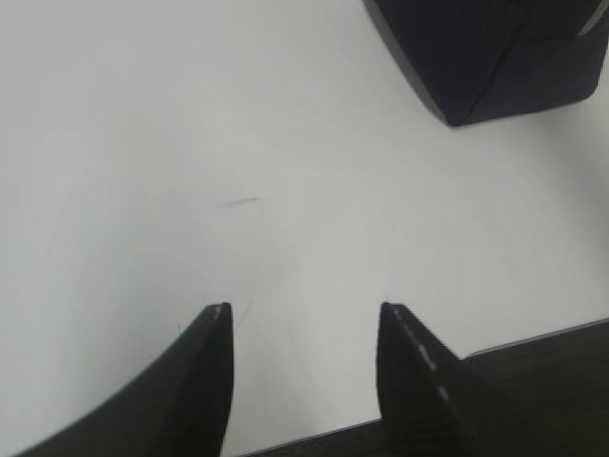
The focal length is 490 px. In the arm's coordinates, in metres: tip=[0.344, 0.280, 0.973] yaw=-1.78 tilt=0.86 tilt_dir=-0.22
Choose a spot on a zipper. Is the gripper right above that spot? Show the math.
Zipper: pixel (605, 4)
Spot straight below the gripper: (284, 421)
Offset right in the picture ≈ 0.225 m
Offset up in the picture ≈ 0.273 m
Picture right, in the arm's axes = (cos(yaw), sin(yaw)) = (cos(-1.78), sin(-1.78)) = (-0.208, -0.978)
Picture up, in the arm's axes = (-sin(yaw), cos(yaw)) = (0.978, -0.208)
Move = offset right × picture right + offset up × picture up = 0.225 × (-0.208, -0.978) + 0.273 × (0.978, -0.208) = (0.220, -0.277) m
New position = tip + move = (0.344, 0.280) + (0.220, -0.277) = (0.564, 0.003) m
Distance to move = √(0.220² + (-0.277)²) = 0.354 m
Lined up (within 0.02 m)? 0.354 ≥ 0.02, so no
